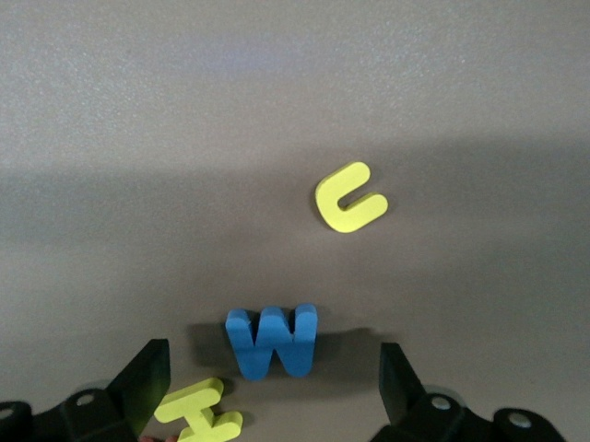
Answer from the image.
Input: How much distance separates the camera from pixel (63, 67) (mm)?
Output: 127
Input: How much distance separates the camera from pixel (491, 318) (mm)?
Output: 159
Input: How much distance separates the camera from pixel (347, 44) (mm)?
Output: 129
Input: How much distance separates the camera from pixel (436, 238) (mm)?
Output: 149
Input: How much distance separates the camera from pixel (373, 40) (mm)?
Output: 129
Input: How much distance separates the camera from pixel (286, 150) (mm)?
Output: 138
